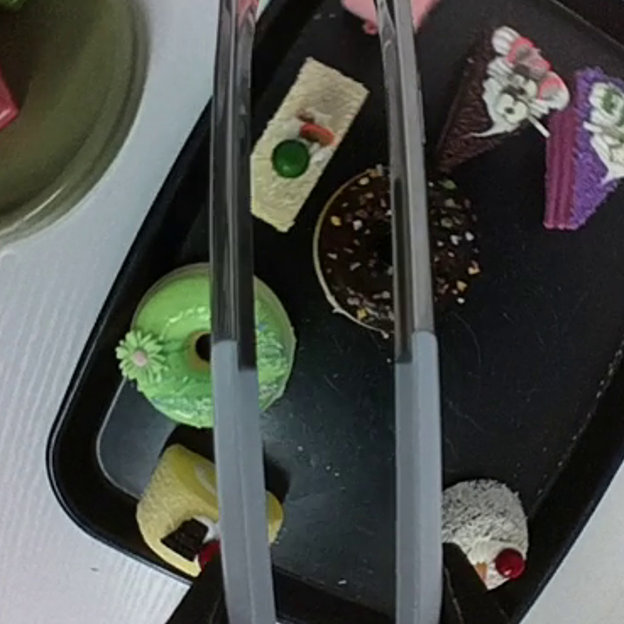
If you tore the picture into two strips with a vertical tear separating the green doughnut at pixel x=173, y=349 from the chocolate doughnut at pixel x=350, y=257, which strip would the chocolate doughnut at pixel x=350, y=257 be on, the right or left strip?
right
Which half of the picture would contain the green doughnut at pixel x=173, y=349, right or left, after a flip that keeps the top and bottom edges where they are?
right
